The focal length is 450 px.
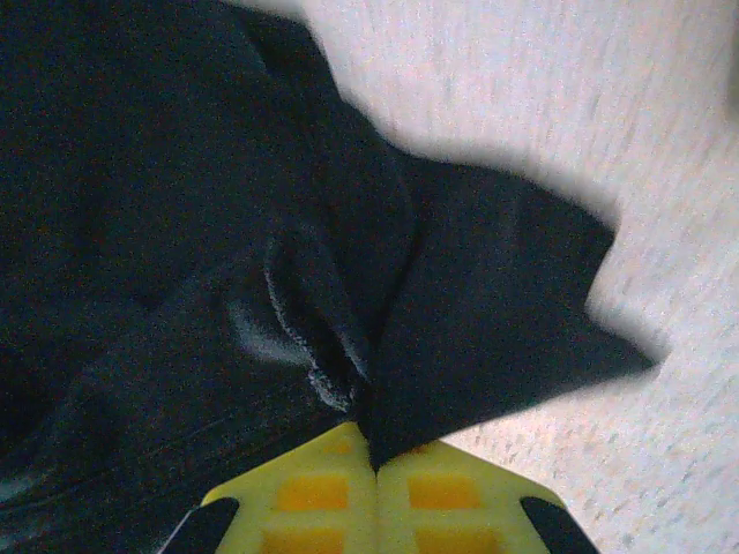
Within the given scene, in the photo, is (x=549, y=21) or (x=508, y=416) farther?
(x=549, y=21)

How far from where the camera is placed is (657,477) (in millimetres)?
203

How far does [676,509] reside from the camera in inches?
7.92

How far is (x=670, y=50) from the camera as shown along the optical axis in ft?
0.75

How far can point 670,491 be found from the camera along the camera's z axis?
202 mm

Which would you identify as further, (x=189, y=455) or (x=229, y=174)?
(x=229, y=174)

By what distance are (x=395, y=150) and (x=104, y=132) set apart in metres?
0.15

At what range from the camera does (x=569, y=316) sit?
21.0cm

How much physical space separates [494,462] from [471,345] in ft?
0.18

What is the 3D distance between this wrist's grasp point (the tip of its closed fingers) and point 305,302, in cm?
11.3

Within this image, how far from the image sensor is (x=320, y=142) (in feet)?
0.73

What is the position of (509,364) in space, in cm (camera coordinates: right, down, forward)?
(6.1, 3.7, 20.0)

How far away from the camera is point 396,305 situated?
8.02 inches

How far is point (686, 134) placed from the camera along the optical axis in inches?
8.82

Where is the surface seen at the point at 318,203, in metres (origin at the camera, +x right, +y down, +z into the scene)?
(-0.026, -0.038, 0.218)

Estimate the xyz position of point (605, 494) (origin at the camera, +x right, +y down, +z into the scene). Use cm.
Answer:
(10.6, 9.6, 20.2)

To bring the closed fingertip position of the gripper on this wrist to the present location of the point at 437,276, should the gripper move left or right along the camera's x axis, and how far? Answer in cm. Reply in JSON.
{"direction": "right", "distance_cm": 2.9}

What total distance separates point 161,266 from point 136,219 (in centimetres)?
2.7

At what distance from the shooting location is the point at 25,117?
221 millimetres

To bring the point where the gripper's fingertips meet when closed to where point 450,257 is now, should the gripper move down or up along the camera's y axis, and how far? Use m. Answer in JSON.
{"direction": "up", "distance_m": 0.046}

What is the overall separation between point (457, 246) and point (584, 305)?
6.6 centimetres

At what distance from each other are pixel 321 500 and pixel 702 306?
22.0cm

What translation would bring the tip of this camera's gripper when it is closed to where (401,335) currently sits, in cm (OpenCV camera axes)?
(1.2, -1.1, 10.3)

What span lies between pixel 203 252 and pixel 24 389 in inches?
3.91
